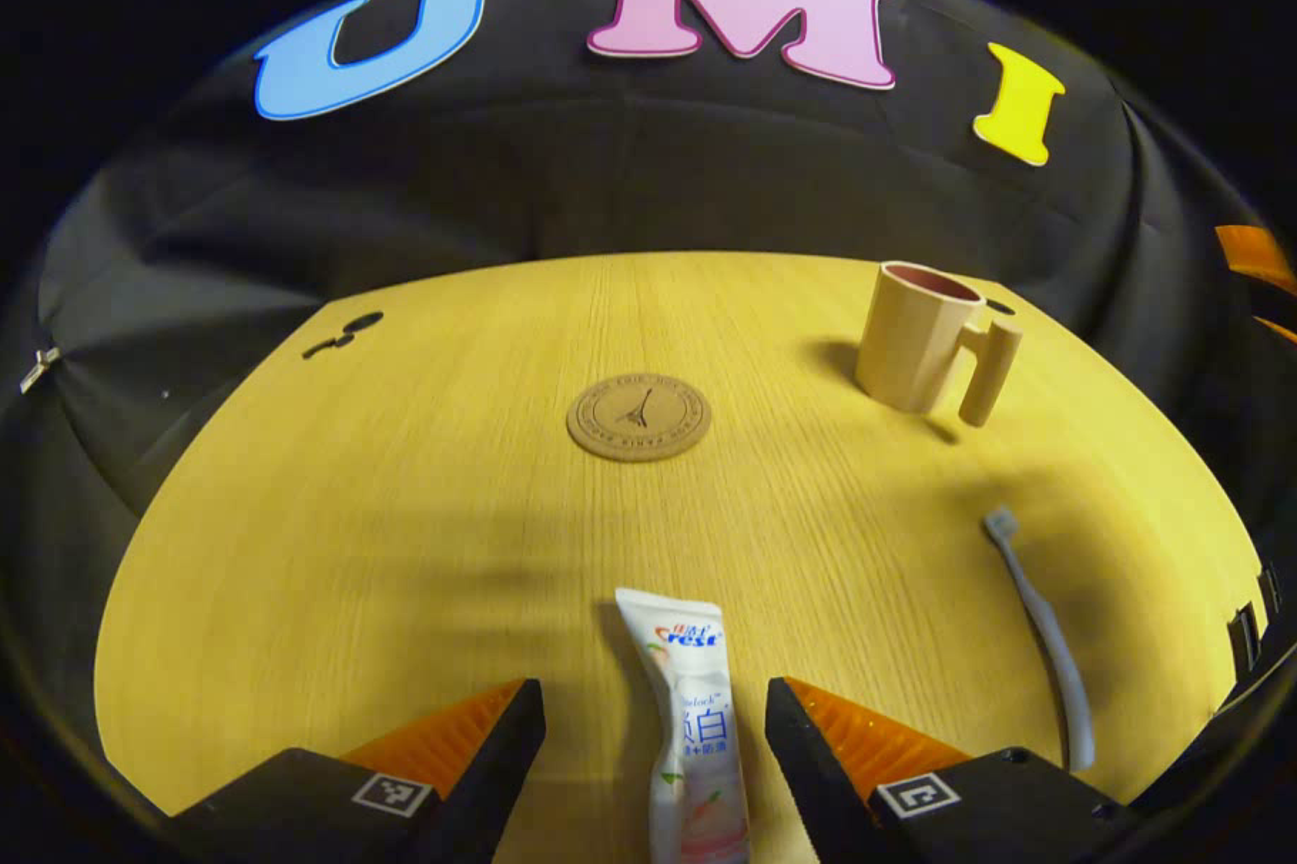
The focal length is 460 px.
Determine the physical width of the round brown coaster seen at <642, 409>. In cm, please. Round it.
About 9 cm
